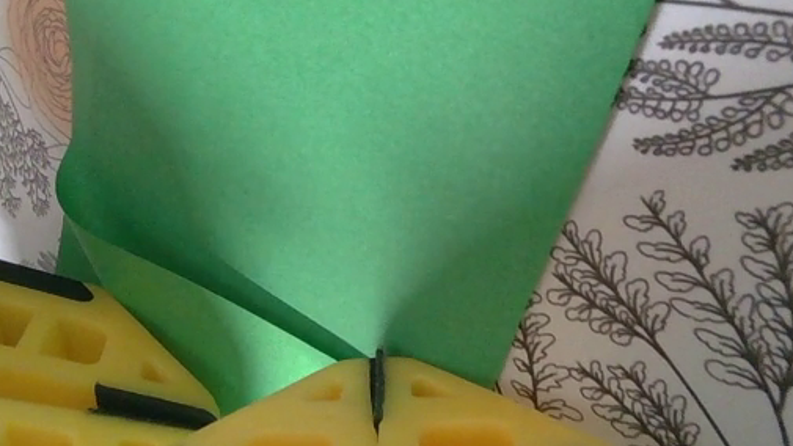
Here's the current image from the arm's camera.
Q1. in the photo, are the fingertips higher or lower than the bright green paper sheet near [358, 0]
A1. lower

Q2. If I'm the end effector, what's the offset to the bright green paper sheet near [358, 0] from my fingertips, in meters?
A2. left by 0.002m / up by 0.056m / forward by 0.011m

